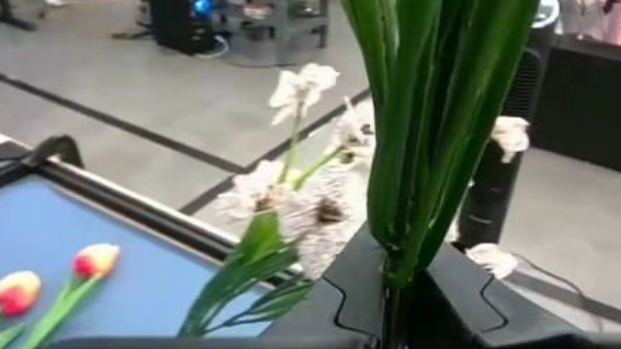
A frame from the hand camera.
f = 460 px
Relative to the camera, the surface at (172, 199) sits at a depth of 2083 mm.
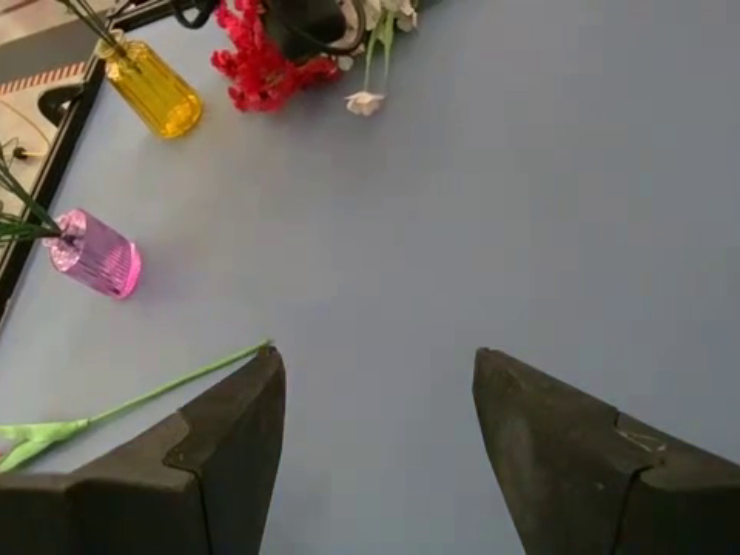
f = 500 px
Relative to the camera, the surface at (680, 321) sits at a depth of 293 mm.
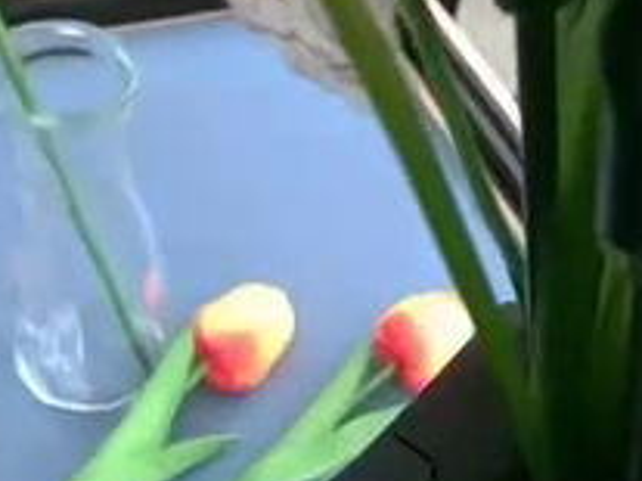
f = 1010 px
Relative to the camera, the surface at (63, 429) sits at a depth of 395 mm.
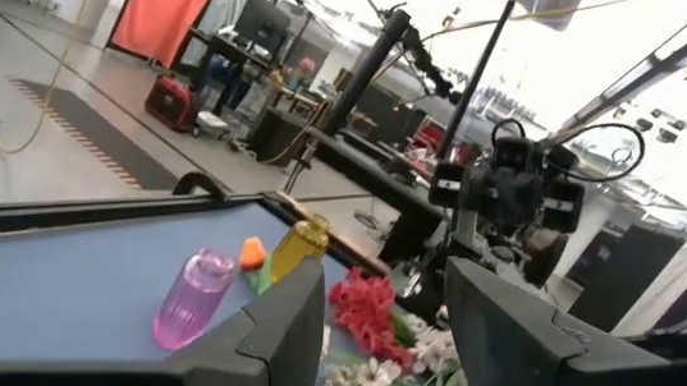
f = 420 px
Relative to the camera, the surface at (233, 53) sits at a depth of 4290 mm.
